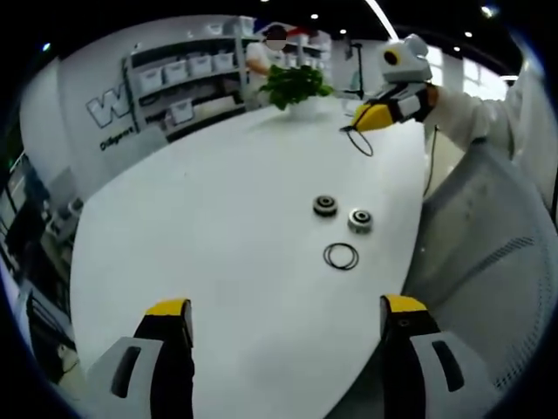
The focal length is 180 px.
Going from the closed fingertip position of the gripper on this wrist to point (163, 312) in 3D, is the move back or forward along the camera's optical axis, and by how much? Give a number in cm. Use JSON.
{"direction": "back", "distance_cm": 3.9}

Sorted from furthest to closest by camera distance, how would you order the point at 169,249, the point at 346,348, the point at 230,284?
the point at 169,249 → the point at 230,284 → the point at 346,348

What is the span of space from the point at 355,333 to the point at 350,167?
37.7 centimetres

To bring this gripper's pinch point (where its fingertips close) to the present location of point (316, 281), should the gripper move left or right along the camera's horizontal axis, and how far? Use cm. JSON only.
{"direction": "right", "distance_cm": 3.9}

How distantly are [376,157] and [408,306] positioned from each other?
1.617ft

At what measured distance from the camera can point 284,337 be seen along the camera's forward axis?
0.557ft

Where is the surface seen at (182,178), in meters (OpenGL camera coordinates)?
(-0.296, 0.105, -0.485)

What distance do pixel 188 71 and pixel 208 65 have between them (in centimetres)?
25.4

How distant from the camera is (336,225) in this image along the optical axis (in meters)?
0.289

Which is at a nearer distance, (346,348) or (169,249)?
(346,348)

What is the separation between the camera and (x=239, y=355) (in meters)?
0.154

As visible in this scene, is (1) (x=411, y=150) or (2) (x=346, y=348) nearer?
(2) (x=346, y=348)

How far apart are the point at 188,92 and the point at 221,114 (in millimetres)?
643

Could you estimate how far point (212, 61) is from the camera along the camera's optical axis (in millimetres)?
1568

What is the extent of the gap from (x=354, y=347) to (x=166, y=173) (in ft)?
2.241

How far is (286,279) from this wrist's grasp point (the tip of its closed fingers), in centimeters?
11.4

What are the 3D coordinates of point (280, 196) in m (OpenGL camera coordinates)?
(-0.005, 0.034, -0.362)

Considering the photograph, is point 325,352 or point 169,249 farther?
point 169,249

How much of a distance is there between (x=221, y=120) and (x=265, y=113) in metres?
1.712

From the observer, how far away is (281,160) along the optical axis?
49.3cm

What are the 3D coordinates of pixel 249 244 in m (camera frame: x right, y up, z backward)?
(-0.051, -0.047, -0.277)

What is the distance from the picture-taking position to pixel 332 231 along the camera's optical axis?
28.1 centimetres

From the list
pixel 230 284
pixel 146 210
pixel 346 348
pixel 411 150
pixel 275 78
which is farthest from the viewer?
pixel 275 78

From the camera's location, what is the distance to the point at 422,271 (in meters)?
0.213

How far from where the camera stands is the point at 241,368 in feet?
0.466

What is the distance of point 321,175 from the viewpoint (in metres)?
0.409

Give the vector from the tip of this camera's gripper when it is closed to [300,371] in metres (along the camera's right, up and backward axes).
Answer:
(0.014, -0.102, -0.022)
